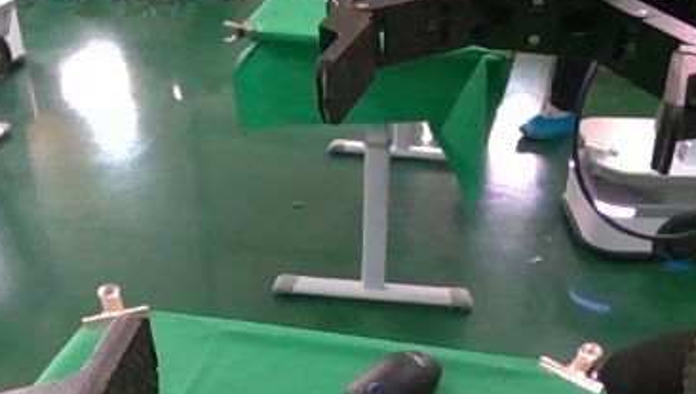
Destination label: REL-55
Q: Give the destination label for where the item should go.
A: REL-55
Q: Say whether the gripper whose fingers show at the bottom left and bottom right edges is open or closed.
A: The gripper is open.
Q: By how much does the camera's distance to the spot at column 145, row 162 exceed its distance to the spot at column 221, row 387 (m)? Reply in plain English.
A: 2.11 meters.
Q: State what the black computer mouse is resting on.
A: The green cloth
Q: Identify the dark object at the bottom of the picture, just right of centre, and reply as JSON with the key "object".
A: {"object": "computer mouse"}
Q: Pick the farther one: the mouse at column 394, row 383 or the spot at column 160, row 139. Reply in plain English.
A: The spot at column 160, row 139 is the farther one.
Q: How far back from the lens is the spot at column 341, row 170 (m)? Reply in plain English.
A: It's about 2.93 meters away.
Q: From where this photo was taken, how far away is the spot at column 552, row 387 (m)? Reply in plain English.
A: Somewhere near 0.84 meters.
